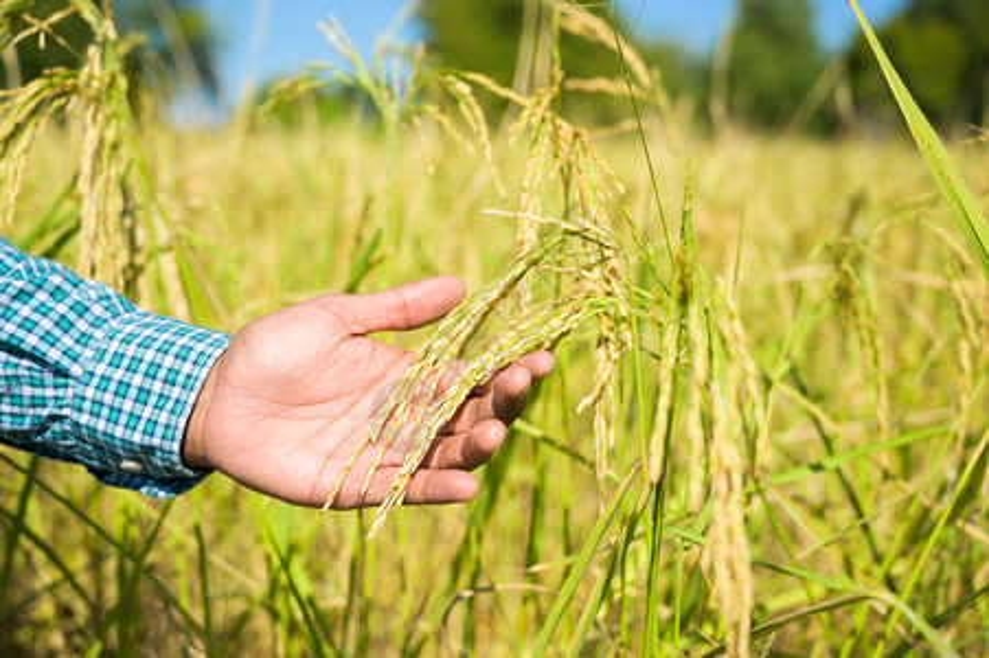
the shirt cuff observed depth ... 59 cm.
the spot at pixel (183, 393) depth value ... 59 cm.
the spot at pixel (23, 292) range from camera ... 59 cm.
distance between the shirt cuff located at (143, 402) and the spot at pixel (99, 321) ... 5 cm.
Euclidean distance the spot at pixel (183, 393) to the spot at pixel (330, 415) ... 8 cm.
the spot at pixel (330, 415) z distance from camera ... 58 cm.
